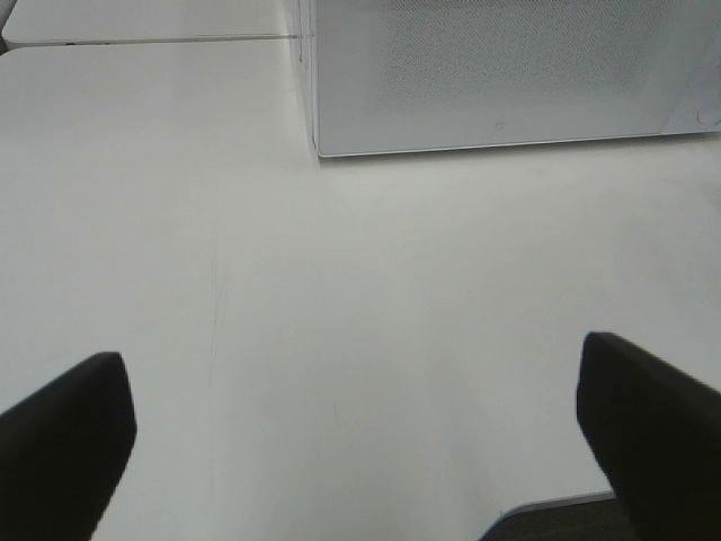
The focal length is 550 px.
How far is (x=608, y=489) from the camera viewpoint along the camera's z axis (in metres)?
0.350

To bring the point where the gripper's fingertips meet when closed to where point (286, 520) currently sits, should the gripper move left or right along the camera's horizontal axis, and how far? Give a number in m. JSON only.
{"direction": "left", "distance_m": 0.042}

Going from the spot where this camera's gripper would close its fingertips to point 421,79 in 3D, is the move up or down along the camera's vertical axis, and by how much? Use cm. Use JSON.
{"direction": "up", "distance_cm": 17.1}

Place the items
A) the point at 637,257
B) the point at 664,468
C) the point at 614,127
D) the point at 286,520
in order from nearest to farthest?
the point at 664,468
the point at 286,520
the point at 637,257
the point at 614,127

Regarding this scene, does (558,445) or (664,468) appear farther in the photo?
(558,445)

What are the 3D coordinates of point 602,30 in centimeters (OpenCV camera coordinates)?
(20.1, -17.7, 46.3)

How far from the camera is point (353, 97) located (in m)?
0.463

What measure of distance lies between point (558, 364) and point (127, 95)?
1.629 feet

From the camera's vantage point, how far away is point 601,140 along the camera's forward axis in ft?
1.869

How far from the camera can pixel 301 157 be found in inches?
21.25

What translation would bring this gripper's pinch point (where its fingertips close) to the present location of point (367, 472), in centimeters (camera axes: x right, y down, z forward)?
(0.6, 11.0, 22.9)

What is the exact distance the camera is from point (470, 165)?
541mm

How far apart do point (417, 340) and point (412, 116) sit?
20.3 centimetres

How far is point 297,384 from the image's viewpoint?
38.7 cm

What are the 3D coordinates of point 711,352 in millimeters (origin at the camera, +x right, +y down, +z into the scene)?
(261, 79, 416)

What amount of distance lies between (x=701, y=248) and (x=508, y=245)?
16.5 centimetres

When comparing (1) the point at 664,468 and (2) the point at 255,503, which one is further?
(2) the point at 255,503

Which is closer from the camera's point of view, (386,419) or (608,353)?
(608,353)

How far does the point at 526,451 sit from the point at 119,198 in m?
0.388

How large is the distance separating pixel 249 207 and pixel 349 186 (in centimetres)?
9.4

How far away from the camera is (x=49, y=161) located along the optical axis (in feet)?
1.717

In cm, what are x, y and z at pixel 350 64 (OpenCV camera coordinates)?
(-0.6, -14.2, 43.7)

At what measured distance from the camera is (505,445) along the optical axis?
1.196 feet

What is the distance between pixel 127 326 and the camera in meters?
0.412

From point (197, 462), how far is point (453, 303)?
21.4 cm

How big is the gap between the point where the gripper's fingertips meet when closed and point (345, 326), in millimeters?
300

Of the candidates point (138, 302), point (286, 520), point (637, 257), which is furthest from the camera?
point (637, 257)
